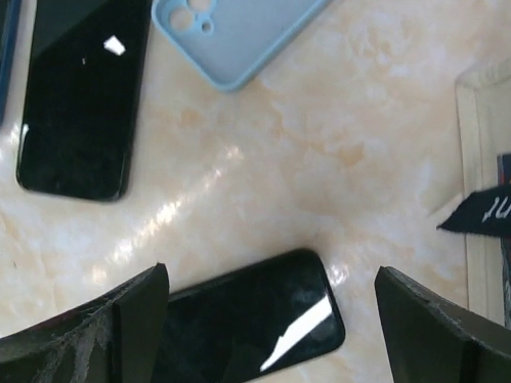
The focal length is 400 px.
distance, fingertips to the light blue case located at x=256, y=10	0.20 metres
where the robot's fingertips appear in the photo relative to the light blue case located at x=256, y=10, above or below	below
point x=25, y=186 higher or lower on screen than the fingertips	higher
